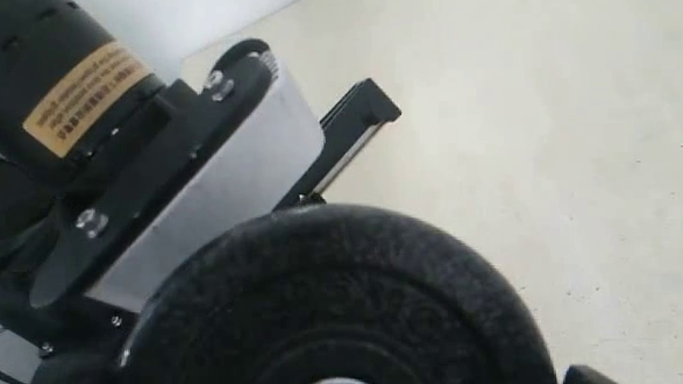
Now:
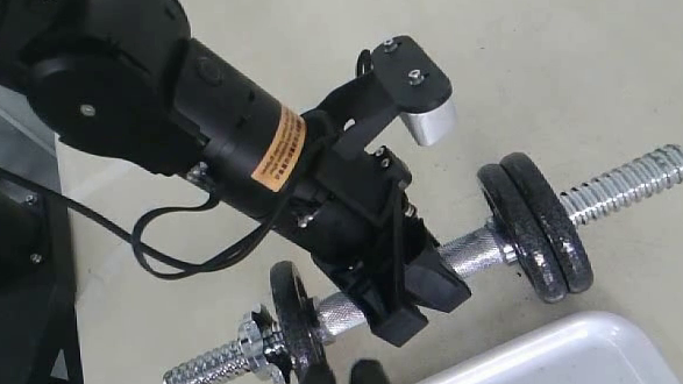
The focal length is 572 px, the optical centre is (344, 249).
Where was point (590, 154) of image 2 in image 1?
out of view
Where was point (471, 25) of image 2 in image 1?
[613, 133]
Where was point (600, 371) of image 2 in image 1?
out of view
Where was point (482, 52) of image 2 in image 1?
[623, 166]
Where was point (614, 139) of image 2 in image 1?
out of view
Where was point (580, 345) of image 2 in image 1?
out of view
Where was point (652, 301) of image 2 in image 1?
out of view
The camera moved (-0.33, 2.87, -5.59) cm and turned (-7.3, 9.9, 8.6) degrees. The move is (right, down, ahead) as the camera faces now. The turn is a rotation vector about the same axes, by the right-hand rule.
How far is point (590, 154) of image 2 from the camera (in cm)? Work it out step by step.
In image 1: out of view, so can't triangulate
Depth ≈ 42.9 cm
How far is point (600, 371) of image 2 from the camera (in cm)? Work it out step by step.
In image 1: out of view, so can't triangulate
Depth ≈ 35.5 cm
